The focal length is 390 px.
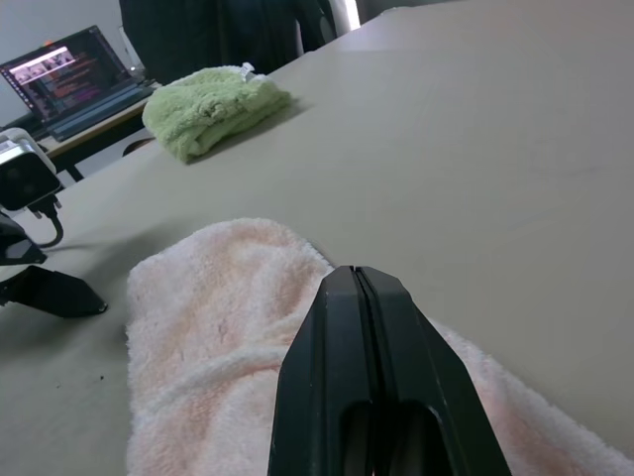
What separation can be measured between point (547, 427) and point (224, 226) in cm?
18.3

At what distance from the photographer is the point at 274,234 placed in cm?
22.6

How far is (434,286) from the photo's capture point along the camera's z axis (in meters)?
0.180

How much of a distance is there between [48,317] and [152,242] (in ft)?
0.291

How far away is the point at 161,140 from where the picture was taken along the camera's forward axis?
424 millimetres

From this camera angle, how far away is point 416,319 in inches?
2.81

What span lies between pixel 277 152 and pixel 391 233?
0.608ft

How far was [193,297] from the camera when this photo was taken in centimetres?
20.6

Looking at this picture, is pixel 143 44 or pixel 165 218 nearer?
pixel 165 218

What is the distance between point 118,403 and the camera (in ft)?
0.628

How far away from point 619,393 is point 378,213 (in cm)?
14.4

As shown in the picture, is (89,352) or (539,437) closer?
(539,437)

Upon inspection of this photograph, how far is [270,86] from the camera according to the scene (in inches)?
16.56

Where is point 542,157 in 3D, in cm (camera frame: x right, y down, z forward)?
(13.5, -4.8, 22.6)

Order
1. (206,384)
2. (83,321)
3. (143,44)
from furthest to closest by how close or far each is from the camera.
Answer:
(143,44) > (83,321) > (206,384)

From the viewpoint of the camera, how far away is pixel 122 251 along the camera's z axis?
31.7 centimetres

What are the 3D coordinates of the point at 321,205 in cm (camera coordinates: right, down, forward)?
(0.6, -2.3, 26.6)
